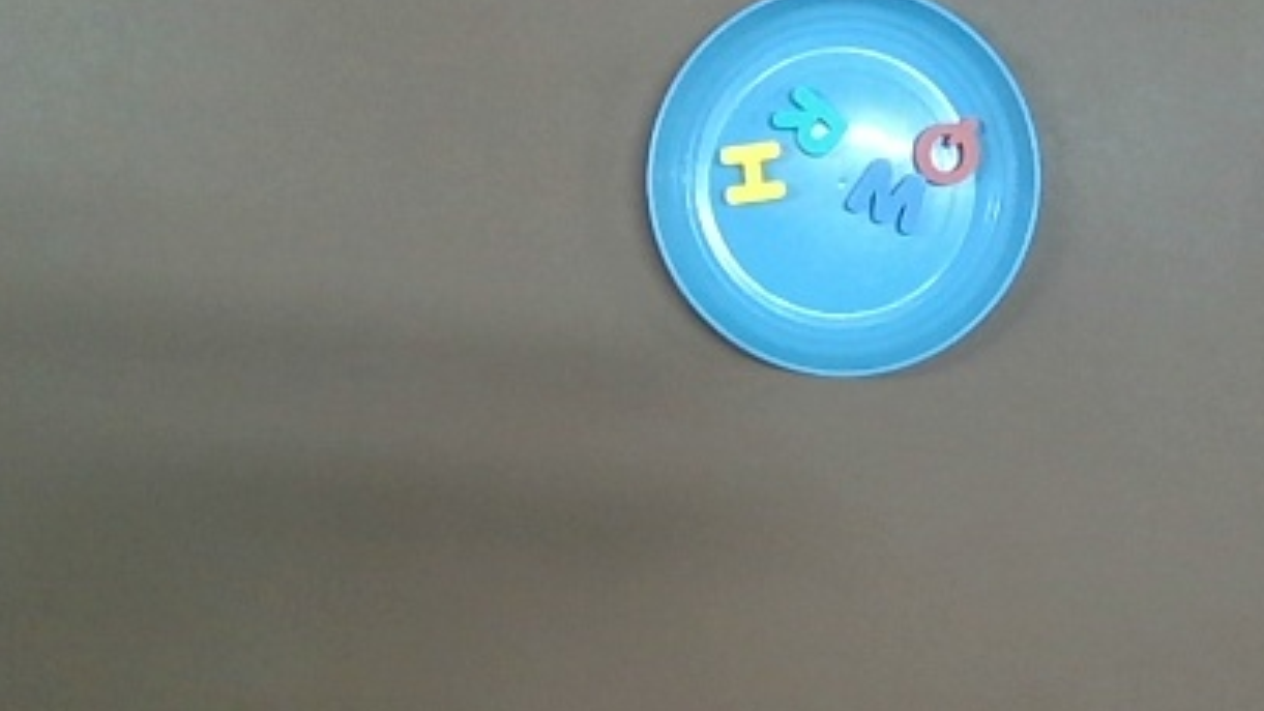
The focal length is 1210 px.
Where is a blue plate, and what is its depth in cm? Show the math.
Location: (849, 302)
Edges: (644, 180), (1041, 180)
Span in pixels = 1041 - 644 = 397 px
Physical span ≈ 20.1 cm
Distance from the camera = focal length * physical span / span in pixels = 1210 * 20.1 / 397 = 61.3 cm
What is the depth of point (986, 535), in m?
0.65
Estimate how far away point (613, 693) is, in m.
0.66
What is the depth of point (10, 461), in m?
0.65
